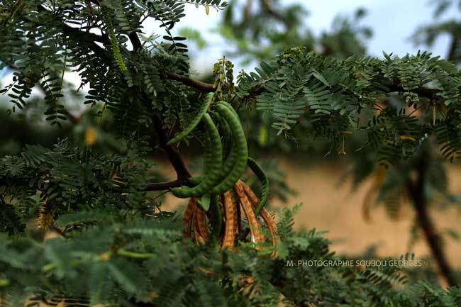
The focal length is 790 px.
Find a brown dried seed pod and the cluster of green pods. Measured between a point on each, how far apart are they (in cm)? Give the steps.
Brown dried seed pod: at (262, 214), depth ≈ 111.8 cm
Cluster of green pods: at (219, 154), depth ≈ 106.1 cm
Gap across the image ≈ 10.5 cm
Depth gap = 111.8 - 106.1 = 5.7 cm
Straight-line distance = √(gap across the image² + depth gap²) = √(10.5² + 5.7²) = 11.9 cm
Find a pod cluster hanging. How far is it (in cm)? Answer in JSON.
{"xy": [223, 182], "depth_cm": 105.7}
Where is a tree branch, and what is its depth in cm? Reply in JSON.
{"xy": [428, 222], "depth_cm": 260.4}
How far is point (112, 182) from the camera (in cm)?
115.9
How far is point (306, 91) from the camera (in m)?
1.12
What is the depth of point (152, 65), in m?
1.12
